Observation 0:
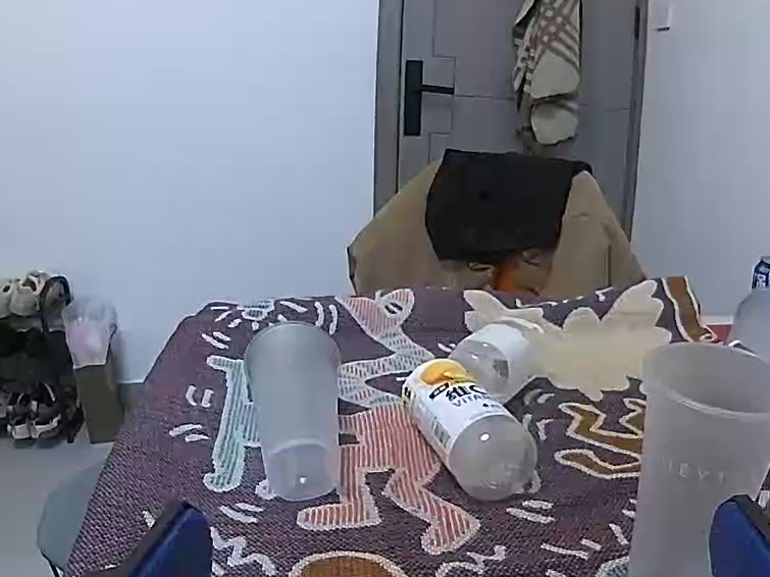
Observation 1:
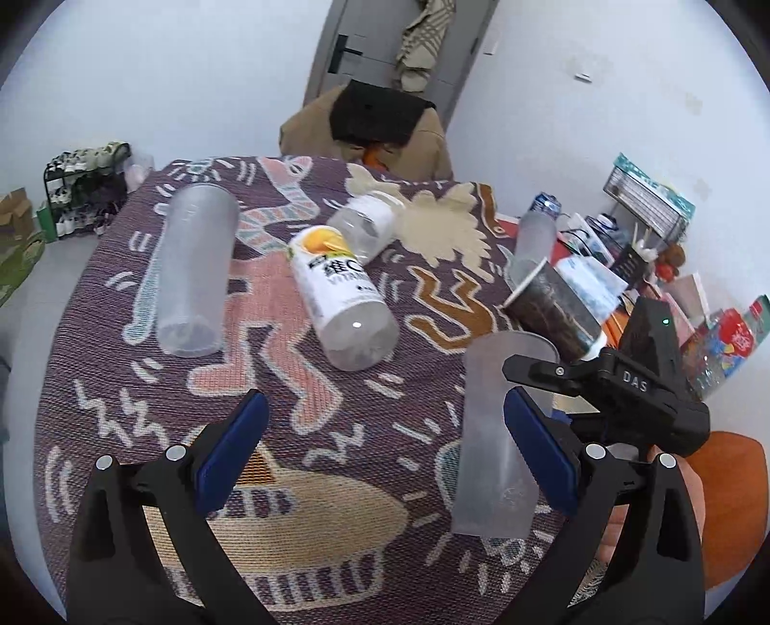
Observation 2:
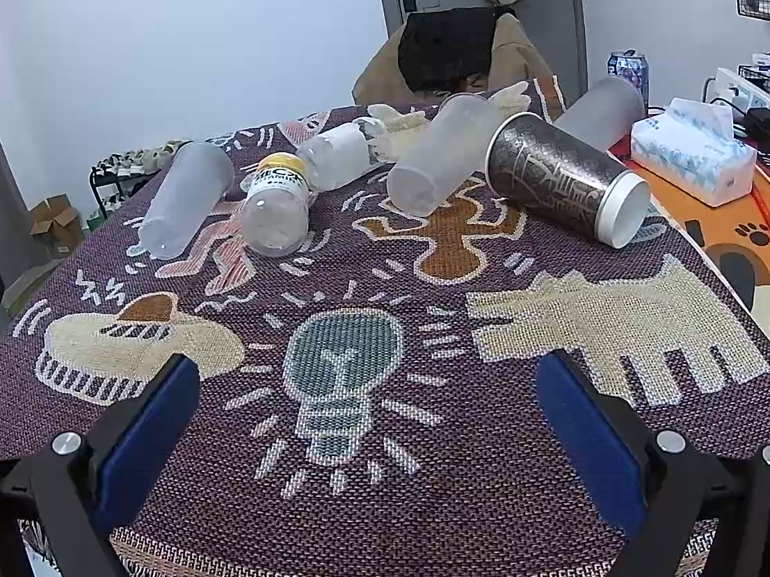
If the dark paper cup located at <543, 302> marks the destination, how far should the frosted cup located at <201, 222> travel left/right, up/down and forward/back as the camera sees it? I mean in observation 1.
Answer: right 357mm, down 72mm and forward 93mm
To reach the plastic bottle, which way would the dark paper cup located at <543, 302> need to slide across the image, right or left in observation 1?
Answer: left
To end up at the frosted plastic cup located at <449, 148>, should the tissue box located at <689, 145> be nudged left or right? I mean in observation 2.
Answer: left
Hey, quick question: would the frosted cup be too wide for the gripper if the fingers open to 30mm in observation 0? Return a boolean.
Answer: true
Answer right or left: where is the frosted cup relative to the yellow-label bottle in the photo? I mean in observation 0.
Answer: left
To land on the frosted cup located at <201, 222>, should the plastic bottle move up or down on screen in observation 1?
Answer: up
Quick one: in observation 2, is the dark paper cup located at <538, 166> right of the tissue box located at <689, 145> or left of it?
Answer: left
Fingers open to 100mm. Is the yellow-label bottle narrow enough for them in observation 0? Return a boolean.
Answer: true
